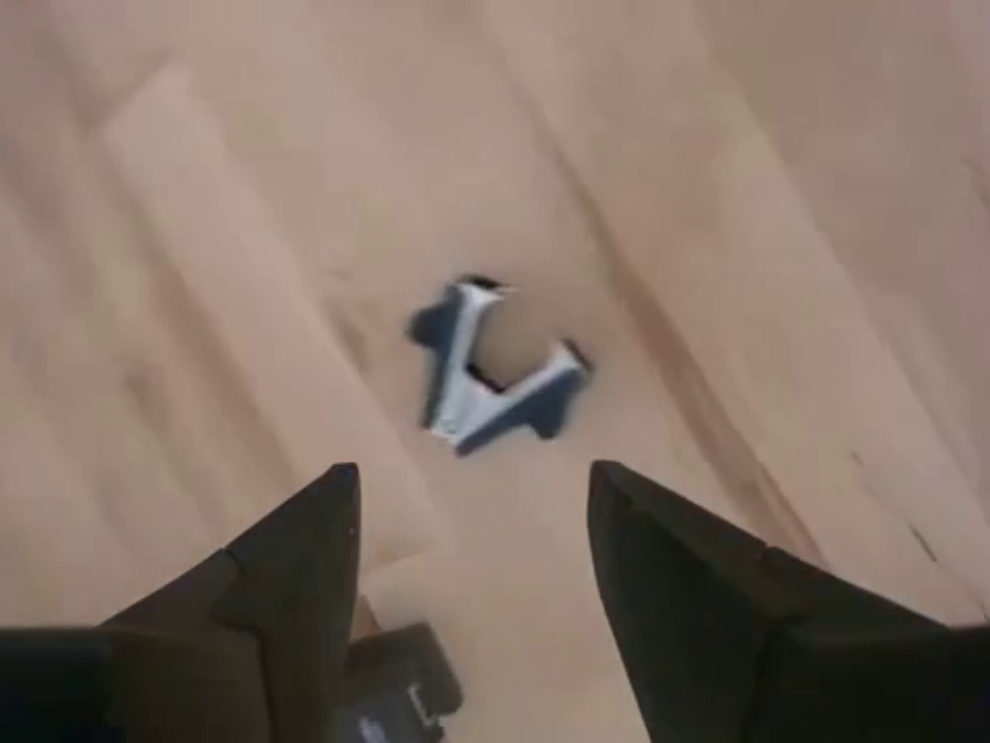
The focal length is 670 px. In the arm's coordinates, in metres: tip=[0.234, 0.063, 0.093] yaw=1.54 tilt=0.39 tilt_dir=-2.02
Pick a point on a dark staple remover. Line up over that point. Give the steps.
Dark staple remover: pixel (489, 386)
Going straight down, the gripper lands at: (563, 386)
Offset right in the image ~ -0.023 m
Offset up in the image ~ -0.004 m
Image right, in the arm's axes = (cos(yaw), sin(yaw)) = (cos(1.54), sin(1.54)) = (0.031, 1.000)
Image up, in the arm's axes = (-sin(yaw), cos(yaw)) = (-1.000, 0.031)
Move = offset right * image right + offset up * image up = -0.023 * (0.031, 1.000) + (-0.004) * (-1.000, 0.031) = (0.003, -0.023) m
Goal = tip + move = (0.234, 0.063) + (0.003, -0.023) = (0.237, 0.040) m
Length of the move = sqrt(0.003**2 + (-0.023)**2) = 0.023 m
Lined up to begin with (within 0.02 m)? 0.023 >= 0.02, so no
